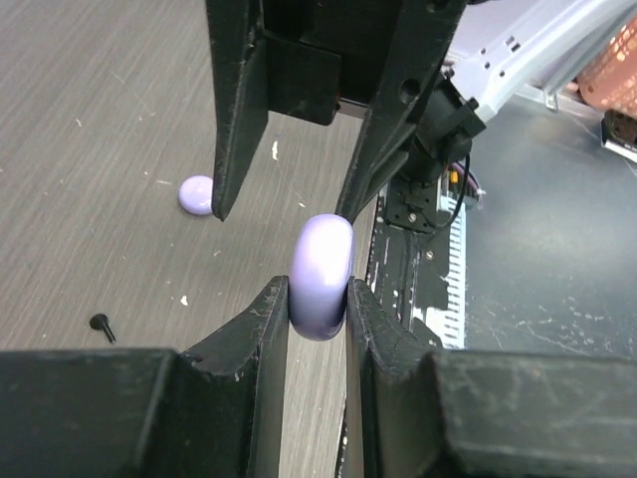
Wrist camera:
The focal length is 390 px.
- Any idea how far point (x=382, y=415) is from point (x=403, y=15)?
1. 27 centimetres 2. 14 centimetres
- 2
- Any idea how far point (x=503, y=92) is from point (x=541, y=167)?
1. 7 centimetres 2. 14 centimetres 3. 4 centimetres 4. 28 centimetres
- 4
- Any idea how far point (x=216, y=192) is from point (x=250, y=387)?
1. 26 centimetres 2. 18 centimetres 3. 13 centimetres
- 3
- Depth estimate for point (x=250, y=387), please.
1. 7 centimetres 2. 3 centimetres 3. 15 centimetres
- 1
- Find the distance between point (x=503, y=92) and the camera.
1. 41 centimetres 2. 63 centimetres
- 1
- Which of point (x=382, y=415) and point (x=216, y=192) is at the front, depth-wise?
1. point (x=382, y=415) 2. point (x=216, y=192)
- 1
